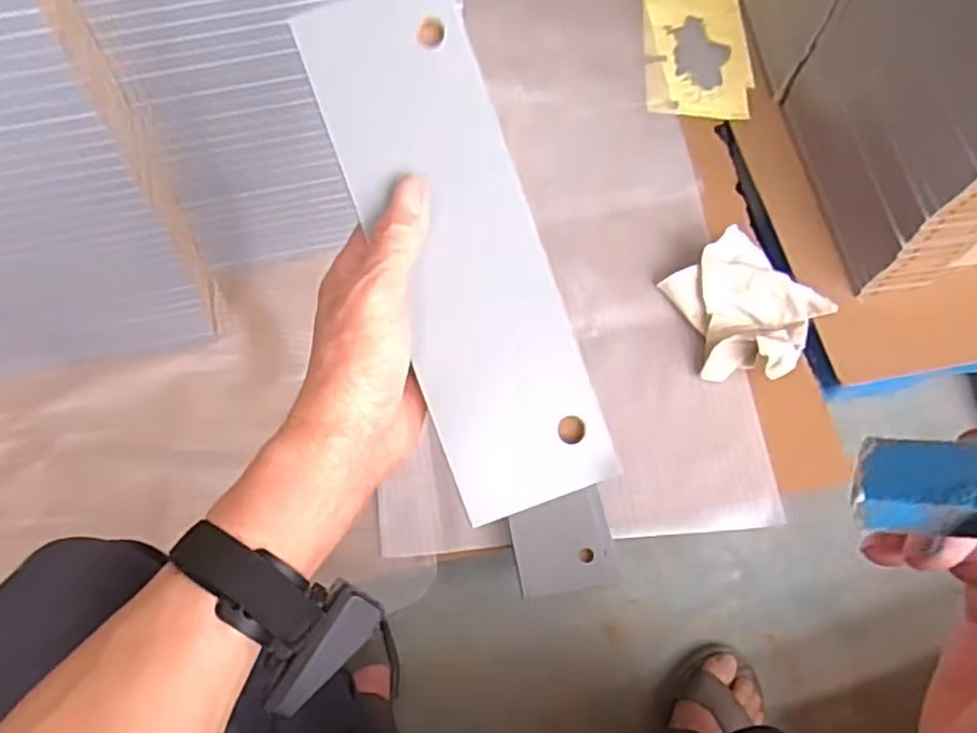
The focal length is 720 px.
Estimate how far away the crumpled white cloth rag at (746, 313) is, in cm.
73.5
